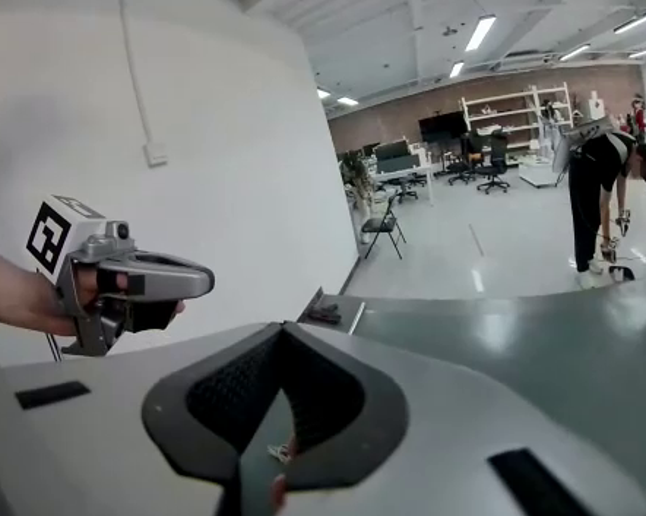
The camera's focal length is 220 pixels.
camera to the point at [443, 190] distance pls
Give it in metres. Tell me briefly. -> Maybe 4.83 m.
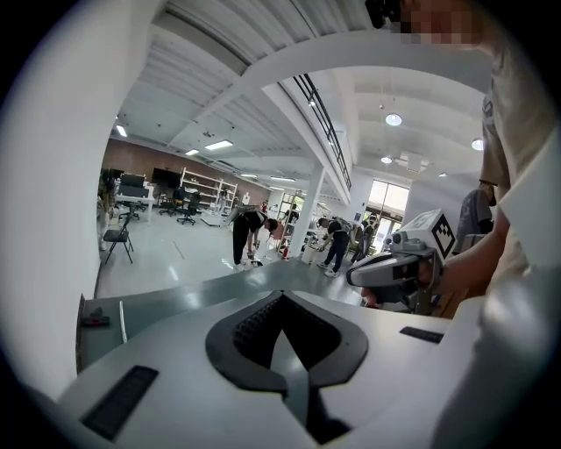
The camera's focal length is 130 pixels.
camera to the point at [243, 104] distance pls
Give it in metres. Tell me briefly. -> Maybe 1.75 m.
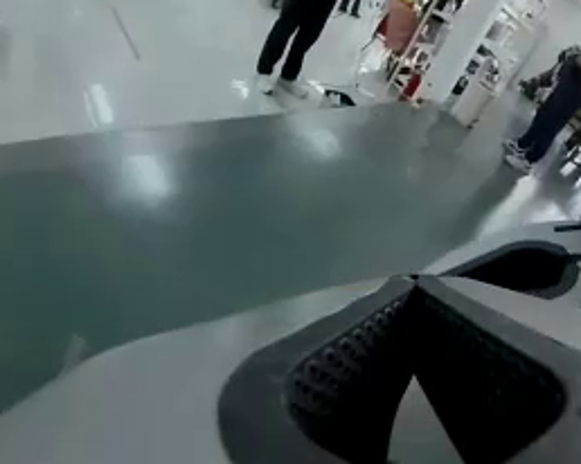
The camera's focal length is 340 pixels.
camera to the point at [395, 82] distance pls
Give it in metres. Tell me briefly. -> Maybe 3.50 m.
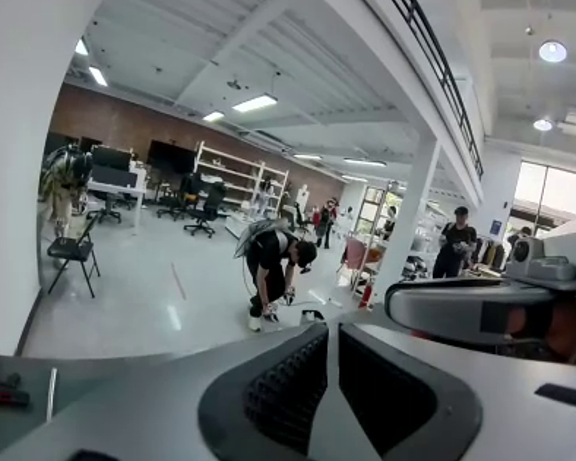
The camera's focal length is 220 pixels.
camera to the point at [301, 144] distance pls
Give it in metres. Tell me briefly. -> Maybe 5.71 m.
